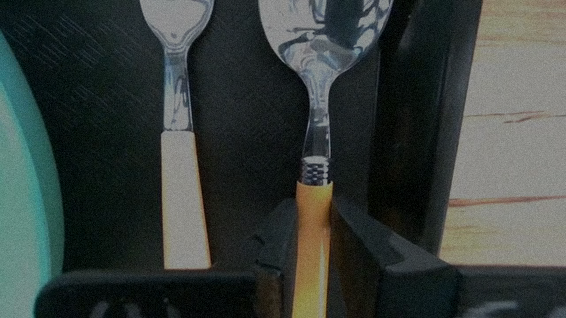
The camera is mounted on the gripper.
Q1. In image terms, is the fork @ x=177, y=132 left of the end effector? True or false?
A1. True

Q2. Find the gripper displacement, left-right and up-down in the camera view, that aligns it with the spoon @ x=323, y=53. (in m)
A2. right by 0.001 and up by 0.055

